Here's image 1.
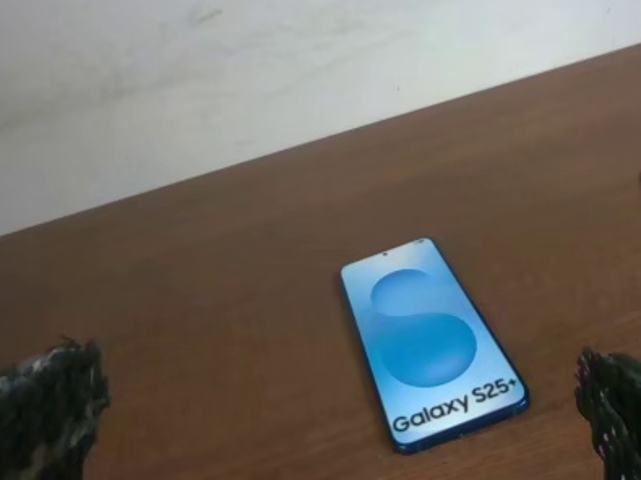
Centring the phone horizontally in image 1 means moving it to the left.
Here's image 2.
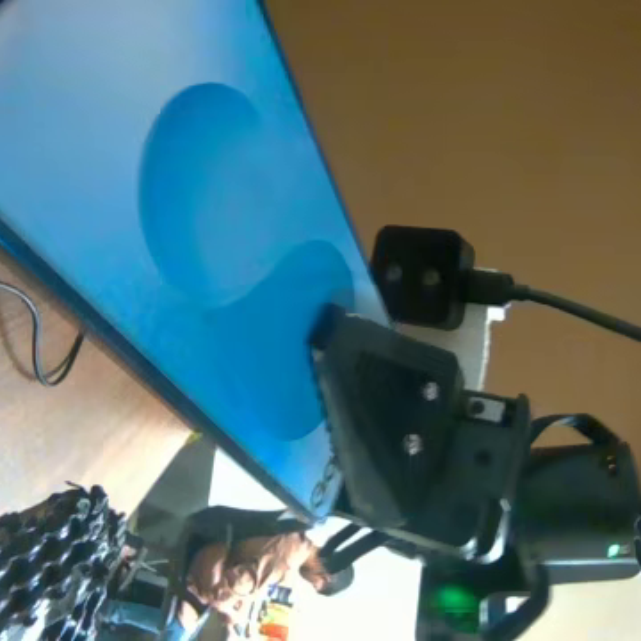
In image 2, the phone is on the left.
